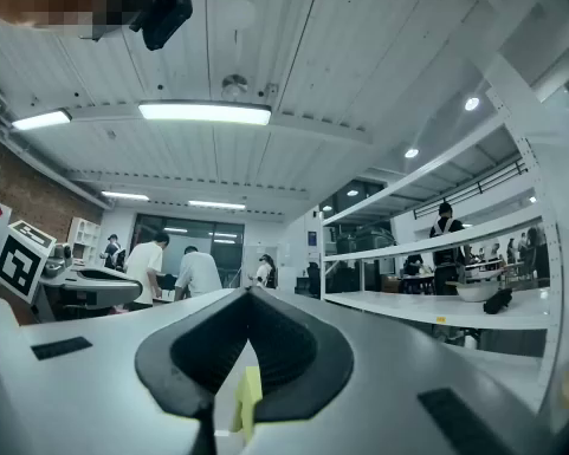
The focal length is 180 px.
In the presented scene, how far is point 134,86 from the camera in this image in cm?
104.5

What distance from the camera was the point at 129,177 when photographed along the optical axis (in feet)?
9.109

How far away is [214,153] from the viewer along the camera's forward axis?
2.377m

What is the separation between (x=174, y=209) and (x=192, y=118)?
13.206 feet

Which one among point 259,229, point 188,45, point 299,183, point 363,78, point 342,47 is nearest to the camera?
point 188,45

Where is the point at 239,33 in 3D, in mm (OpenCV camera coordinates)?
(-246, -1361, 804)

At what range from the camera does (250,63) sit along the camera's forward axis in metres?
1.115

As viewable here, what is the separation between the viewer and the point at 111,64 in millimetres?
728

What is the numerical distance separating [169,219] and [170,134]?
337.4cm

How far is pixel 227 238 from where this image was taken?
16.228 ft

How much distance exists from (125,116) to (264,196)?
274.4cm

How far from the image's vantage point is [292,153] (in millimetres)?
2473

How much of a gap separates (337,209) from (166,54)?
6490 millimetres

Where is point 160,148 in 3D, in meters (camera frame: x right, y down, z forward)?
(-1.859, -1.179, 2.119)

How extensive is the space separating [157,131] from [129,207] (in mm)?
3607

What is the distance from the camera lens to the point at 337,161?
2.694 meters

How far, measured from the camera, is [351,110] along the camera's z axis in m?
1.718

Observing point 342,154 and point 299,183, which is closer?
point 342,154

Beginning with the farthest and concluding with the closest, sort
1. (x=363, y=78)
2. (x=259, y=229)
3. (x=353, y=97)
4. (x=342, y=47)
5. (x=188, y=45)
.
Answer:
(x=259, y=229), (x=353, y=97), (x=363, y=78), (x=342, y=47), (x=188, y=45)

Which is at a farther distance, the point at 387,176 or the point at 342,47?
the point at 387,176

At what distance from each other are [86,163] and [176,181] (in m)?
2.102

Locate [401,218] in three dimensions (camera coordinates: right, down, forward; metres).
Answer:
(4.701, -0.260, 6.842)

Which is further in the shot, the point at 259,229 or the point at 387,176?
the point at 387,176
